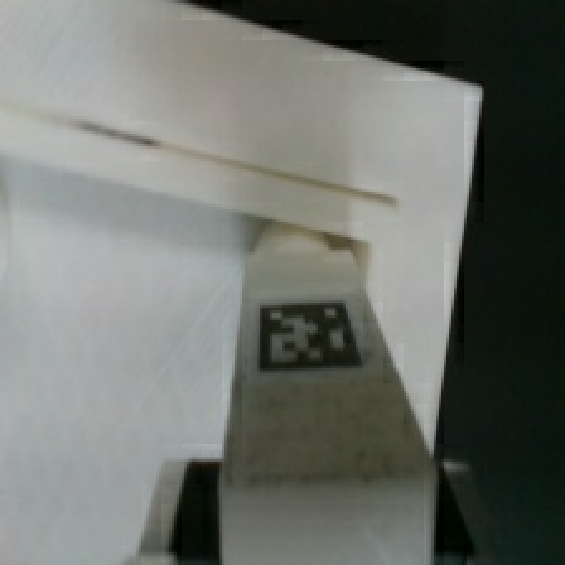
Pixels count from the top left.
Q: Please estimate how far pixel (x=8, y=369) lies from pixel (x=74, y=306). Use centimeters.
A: 2.9 centimeters.
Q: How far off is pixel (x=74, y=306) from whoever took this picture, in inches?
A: 5.6 inches.
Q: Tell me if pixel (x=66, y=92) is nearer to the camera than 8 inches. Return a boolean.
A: True
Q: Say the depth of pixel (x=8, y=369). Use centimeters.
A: 14.5 centimeters.
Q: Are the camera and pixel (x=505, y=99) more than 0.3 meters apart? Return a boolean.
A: False
